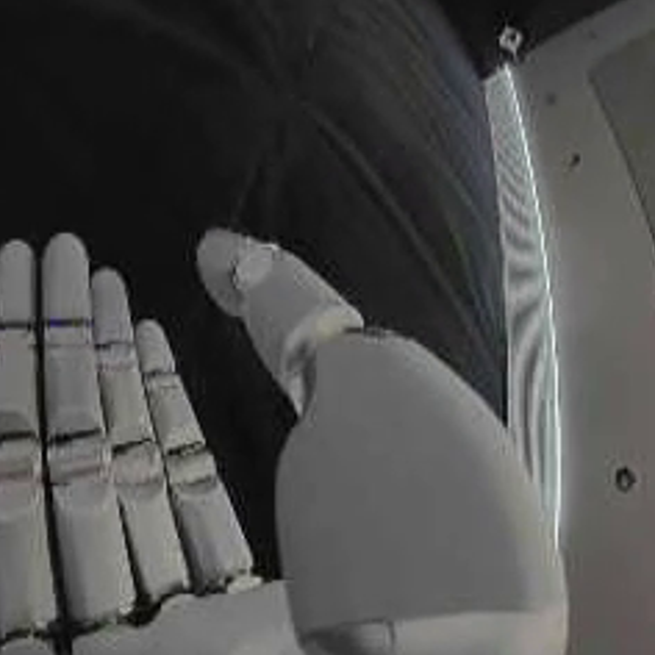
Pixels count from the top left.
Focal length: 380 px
Q: From the camera's point of view, is the surface at (567, 176) or the surface at (564, 498) farther away?
A: surface at (567, 176)
Q: Do you think the surface at (54, 34) or the surface at (389, 29) is closer to the camera?
A: surface at (54, 34)
Q: The surface at (567, 509) is how far from the camera (metres)? Round it. Number only.
A: 1.3
Q: Find the distance between the surface at (303, 142) and the camera. [metres] Round it. Number only.
A: 0.8
Q: depth from camera for the surface at (459, 51)
[metres] Round it. Number only.
A: 2.1
Q: how far is the surface at (303, 142) from the surface at (389, 29) in real life
[metres] Round it. Number only.
A: 0.9
